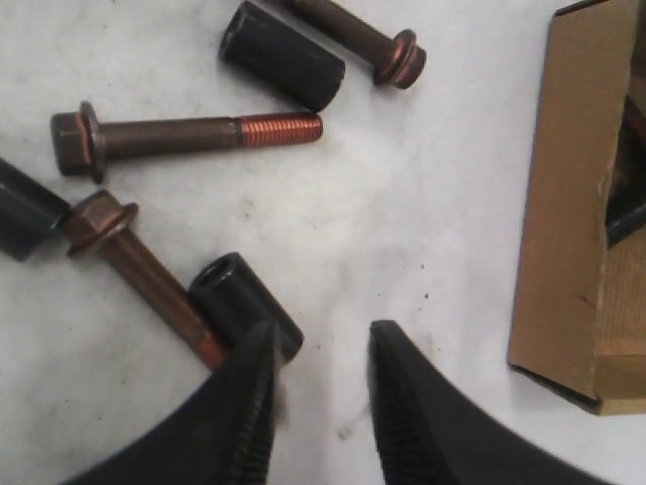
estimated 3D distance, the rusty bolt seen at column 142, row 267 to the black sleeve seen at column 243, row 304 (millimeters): 29
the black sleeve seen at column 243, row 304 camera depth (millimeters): 138
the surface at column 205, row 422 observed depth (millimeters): 75
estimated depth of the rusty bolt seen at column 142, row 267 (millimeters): 130
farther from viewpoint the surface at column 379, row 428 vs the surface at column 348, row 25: surface at column 348, row 25
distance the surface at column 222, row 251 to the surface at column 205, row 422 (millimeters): 80
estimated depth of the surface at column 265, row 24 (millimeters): 137
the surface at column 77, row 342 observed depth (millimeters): 134
